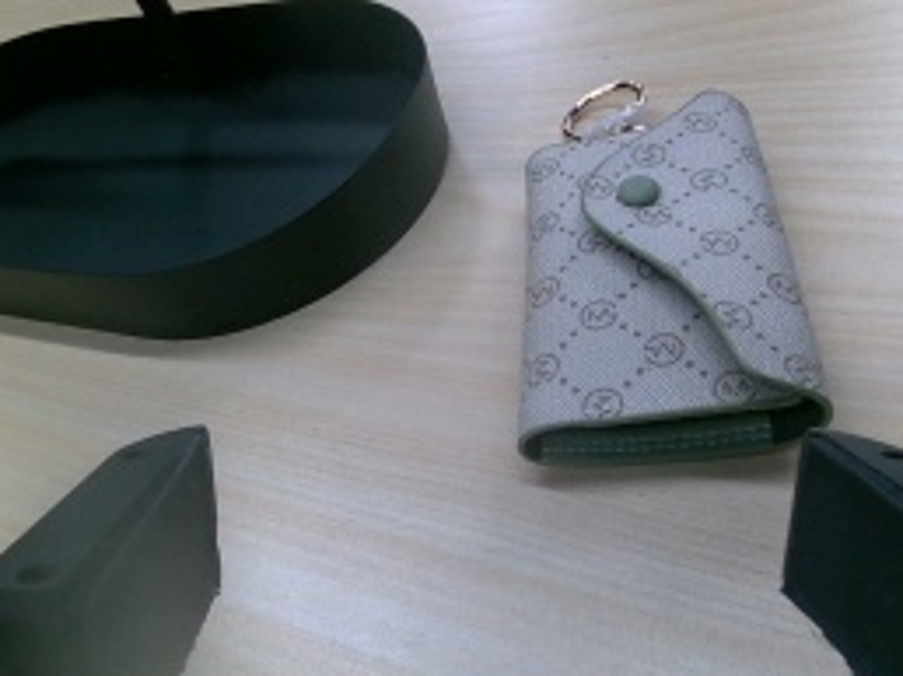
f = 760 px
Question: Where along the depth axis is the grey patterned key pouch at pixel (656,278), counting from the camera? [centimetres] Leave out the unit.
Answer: 18

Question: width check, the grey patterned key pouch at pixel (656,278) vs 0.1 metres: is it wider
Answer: no

